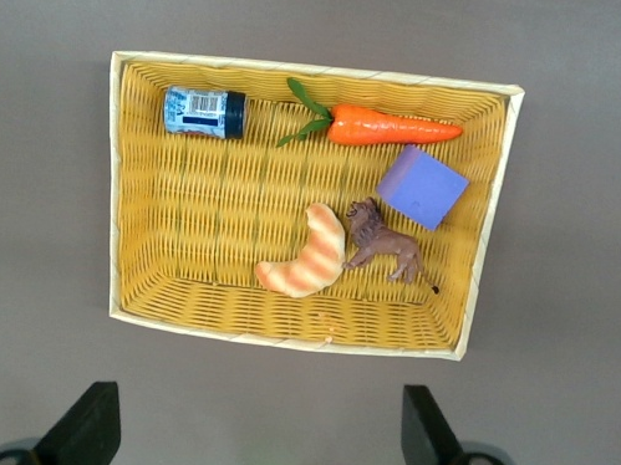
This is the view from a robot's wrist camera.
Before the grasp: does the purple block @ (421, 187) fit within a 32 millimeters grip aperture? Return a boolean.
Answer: False
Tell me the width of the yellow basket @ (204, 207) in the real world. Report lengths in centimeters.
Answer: 37.8 centimeters
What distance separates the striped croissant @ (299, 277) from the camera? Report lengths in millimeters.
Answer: 526 millimeters
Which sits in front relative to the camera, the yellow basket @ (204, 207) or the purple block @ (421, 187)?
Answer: The purple block
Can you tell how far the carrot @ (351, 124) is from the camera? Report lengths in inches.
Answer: 19.0 inches
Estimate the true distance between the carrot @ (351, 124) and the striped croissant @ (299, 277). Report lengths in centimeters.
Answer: 17.2 centimeters
